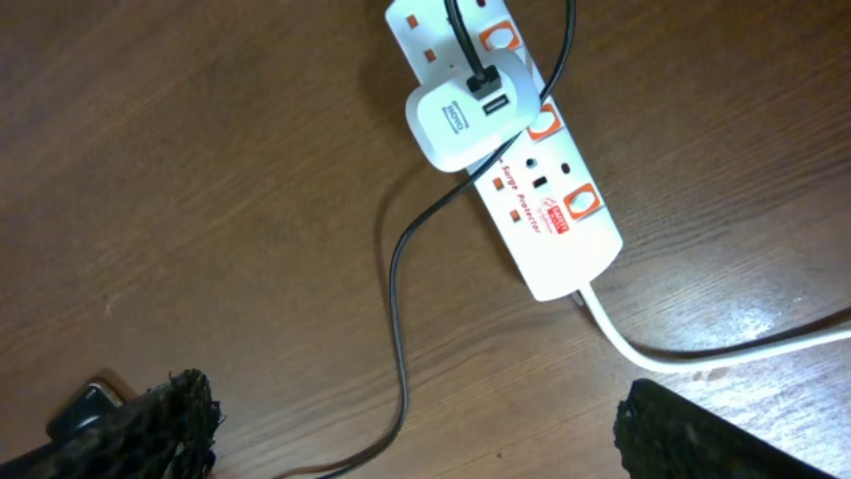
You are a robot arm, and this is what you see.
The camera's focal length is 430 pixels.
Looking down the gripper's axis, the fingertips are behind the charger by 0.162 metres.
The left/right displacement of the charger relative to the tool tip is 0.024 metres to the right.
